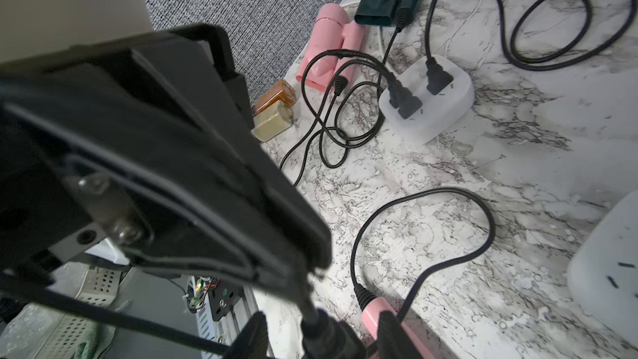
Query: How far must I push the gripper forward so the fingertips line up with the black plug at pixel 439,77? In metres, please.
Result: 0.262 metres
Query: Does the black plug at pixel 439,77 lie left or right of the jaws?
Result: right
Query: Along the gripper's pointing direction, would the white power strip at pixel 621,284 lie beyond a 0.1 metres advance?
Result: no
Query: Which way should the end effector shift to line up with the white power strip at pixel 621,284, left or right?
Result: right
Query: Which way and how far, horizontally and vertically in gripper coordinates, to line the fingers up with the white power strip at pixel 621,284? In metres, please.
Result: right by 0.198 metres, down by 0.044 metres
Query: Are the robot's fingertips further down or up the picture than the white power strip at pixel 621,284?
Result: down
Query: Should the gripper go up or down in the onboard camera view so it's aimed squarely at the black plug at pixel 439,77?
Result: up
